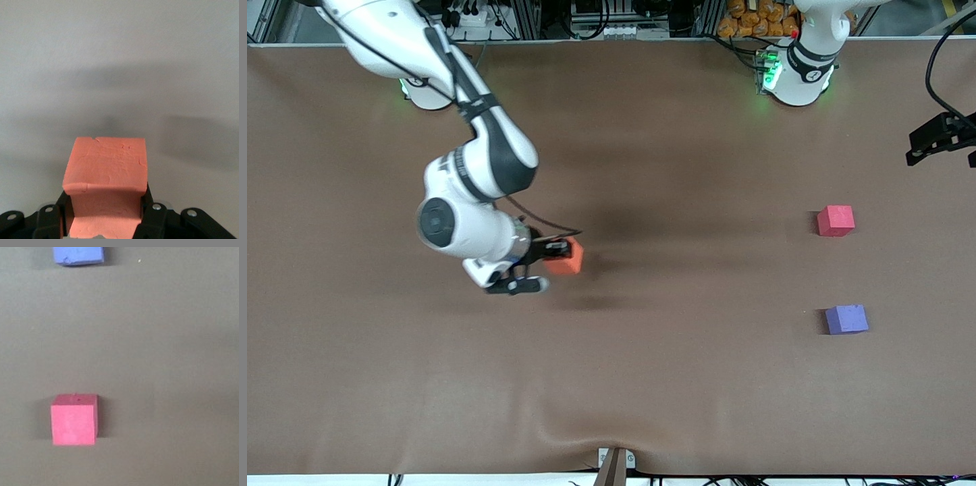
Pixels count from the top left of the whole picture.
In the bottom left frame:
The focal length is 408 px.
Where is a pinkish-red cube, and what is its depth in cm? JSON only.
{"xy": [75, 419], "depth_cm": 56.8}
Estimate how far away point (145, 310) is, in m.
0.596
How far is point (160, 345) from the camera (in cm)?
60.6
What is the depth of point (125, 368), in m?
0.613
